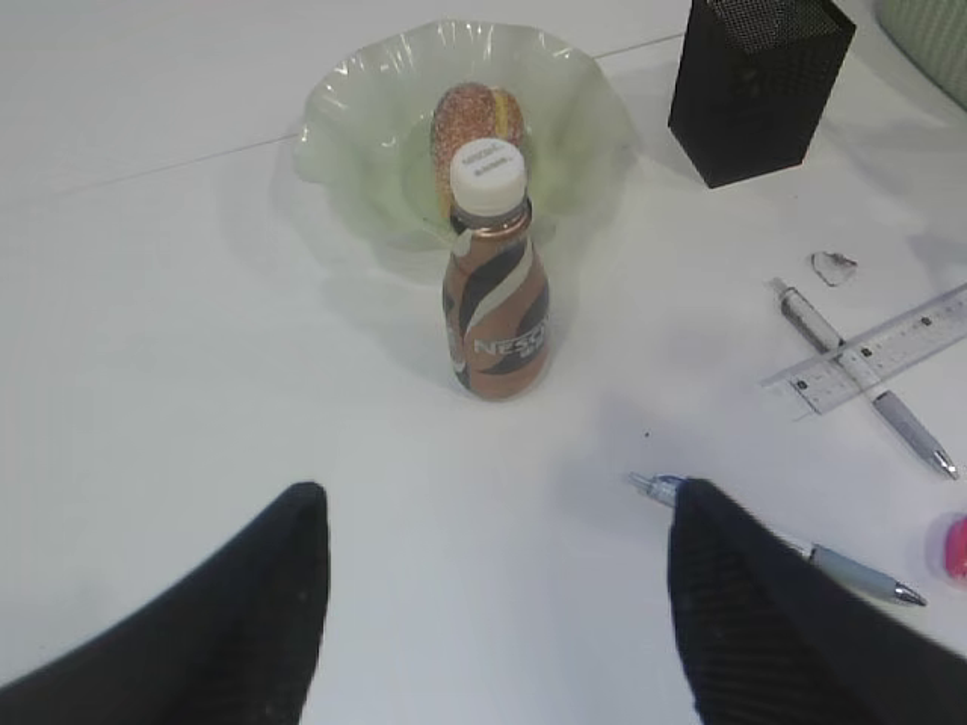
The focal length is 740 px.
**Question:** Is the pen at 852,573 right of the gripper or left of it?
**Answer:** Right.

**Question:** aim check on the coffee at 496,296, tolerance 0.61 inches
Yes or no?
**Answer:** No.

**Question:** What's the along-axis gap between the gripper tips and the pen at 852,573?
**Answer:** 7.9 inches.

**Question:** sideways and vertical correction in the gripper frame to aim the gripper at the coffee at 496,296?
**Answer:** 0.1 inches right / 1.5 inches down.

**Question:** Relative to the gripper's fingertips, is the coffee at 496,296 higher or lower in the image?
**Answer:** Higher.

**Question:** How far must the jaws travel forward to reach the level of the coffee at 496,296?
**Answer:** 9.4 inches.

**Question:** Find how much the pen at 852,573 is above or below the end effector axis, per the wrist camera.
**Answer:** 6.6 inches down.

